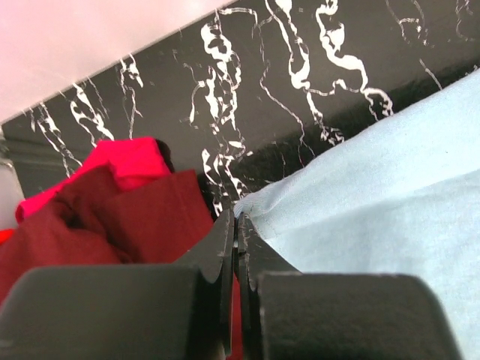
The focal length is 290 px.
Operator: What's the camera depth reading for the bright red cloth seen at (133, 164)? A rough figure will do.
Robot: 0.29 meters
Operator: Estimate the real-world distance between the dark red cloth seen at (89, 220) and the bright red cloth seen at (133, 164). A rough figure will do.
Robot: 0.07 meters
